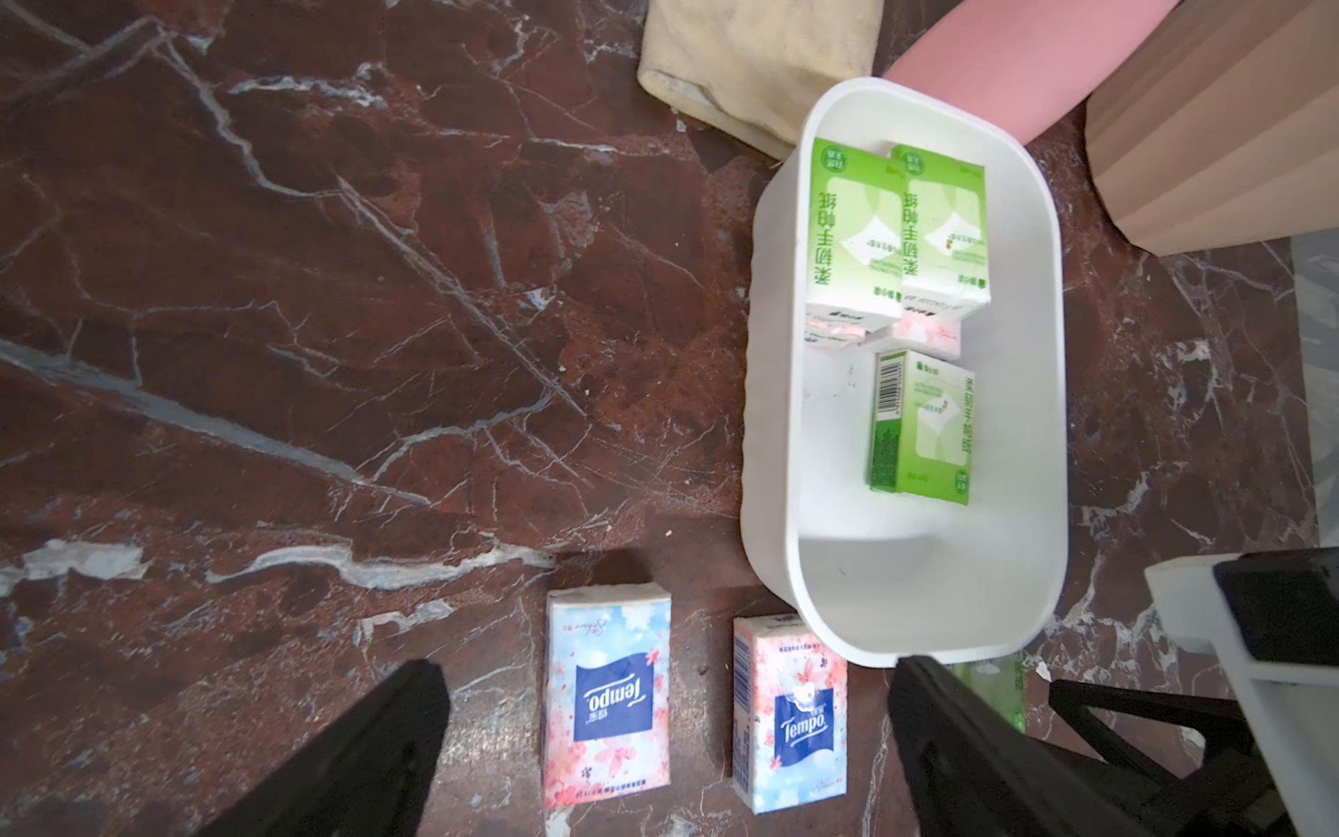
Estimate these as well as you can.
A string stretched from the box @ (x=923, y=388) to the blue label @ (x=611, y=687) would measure 20.9 centimetres.
